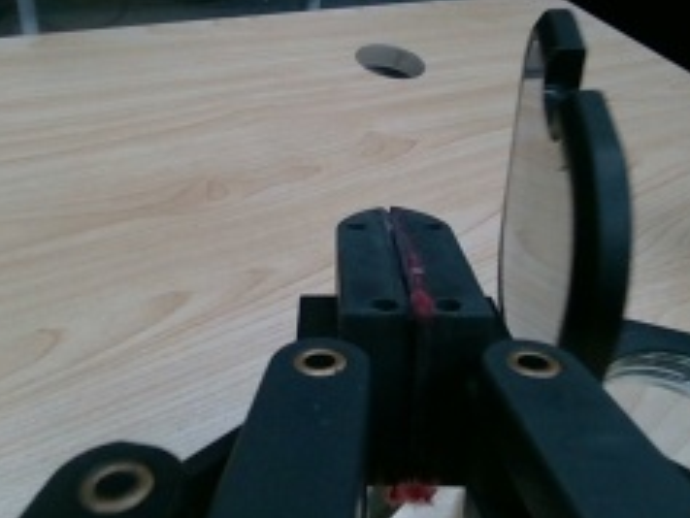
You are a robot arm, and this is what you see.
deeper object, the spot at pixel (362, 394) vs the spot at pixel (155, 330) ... The spot at pixel (155, 330)
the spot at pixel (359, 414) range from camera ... 0.06 meters
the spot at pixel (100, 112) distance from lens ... 0.33 meters
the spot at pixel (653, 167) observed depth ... 0.39 meters
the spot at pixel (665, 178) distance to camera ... 0.39 meters
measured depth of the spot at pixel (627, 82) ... 0.48 meters
